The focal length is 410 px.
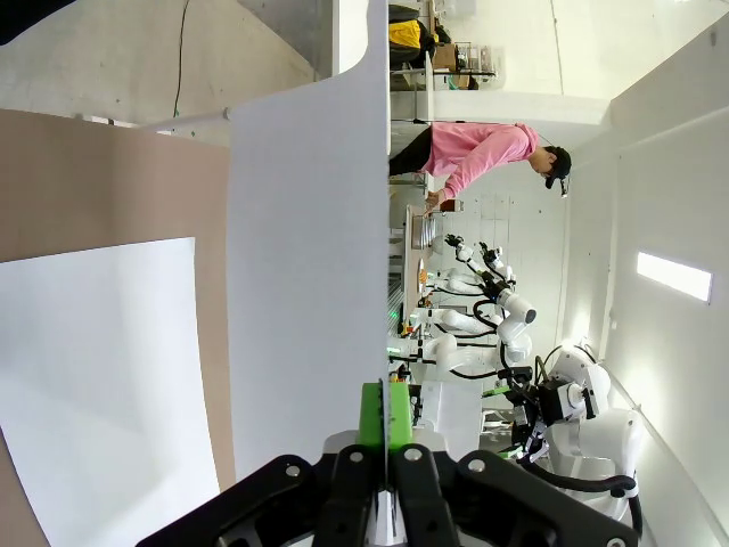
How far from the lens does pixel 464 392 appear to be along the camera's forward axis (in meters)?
2.347

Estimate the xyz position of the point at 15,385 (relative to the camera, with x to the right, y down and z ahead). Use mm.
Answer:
(-195, 61, 166)

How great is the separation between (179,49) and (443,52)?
2.896 meters

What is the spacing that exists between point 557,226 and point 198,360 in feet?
17.911

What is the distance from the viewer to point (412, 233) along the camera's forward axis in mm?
2064

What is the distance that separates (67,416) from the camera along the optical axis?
0.669ft

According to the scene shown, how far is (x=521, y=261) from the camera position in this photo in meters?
5.211

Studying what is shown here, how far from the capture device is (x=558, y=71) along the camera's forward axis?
13.078 ft

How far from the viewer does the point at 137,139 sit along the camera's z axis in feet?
0.855

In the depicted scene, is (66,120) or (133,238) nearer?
(66,120)

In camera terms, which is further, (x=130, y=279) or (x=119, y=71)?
(x=119, y=71)

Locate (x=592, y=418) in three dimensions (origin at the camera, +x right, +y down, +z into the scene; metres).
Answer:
(0.369, 0.227, 0.563)

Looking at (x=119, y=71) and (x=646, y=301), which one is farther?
(x=646, y=301)

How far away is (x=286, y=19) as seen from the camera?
227.7 centimetres

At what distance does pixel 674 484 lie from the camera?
1956mm

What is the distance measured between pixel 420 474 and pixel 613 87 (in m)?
5.176

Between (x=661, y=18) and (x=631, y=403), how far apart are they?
429.0 centimetres

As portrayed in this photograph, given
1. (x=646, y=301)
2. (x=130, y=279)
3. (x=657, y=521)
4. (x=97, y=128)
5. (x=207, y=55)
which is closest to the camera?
(x=97, y=128)

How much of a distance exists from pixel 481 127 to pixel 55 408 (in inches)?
94.78

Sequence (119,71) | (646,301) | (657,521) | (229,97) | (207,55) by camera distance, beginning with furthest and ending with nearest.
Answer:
(646,301)
(657,521)
(229,97)
(207,55)
(119,71)

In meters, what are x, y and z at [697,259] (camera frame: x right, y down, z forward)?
(2.172, -0.115, 2.043)

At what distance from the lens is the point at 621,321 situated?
10.795 ft

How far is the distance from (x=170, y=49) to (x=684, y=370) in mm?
3427
